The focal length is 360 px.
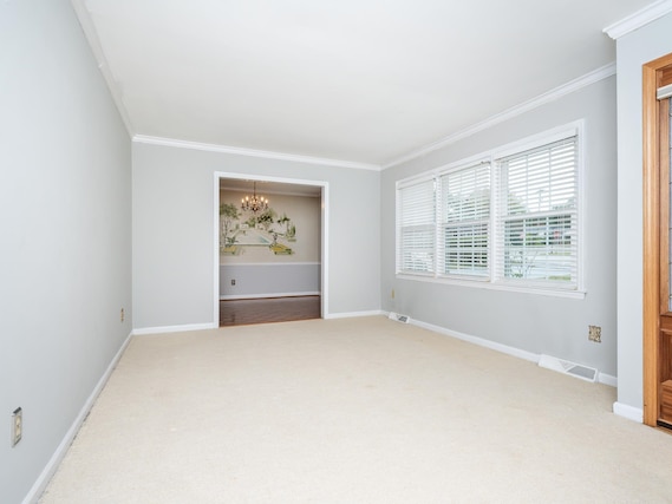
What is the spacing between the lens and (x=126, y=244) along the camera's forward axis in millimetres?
4094

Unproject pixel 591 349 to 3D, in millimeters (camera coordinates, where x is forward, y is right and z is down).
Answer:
(3006, 2139, 822)

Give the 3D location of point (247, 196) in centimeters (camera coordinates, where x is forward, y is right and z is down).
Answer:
(837, -205, -129)

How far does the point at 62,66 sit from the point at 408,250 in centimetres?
447

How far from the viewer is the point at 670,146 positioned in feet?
6.91

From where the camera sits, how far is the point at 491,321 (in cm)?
392

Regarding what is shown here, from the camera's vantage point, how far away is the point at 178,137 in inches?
181

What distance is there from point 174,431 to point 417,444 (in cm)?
139

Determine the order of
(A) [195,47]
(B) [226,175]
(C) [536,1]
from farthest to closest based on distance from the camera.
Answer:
(B) [226,175] → (A) [195,47] → (C) [536,1]

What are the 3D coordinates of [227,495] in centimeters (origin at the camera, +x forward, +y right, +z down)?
(154, -46, 104)

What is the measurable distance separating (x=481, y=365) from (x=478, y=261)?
4.32 feet

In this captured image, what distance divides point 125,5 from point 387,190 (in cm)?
429

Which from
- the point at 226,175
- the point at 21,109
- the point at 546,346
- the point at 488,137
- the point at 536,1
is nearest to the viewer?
the point at 21,109

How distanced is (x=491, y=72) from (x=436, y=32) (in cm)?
81

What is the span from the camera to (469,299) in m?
4.23

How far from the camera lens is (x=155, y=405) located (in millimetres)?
2452

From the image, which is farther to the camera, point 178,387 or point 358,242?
point 358,242

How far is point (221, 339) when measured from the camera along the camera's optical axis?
435 cm

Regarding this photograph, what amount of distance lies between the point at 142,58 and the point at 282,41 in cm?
112

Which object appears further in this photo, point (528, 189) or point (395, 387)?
point (528, 189)

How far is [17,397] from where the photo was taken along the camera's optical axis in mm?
1379

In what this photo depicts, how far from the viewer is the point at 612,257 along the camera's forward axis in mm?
2844

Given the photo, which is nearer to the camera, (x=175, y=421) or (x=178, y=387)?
(x=175, y=421)
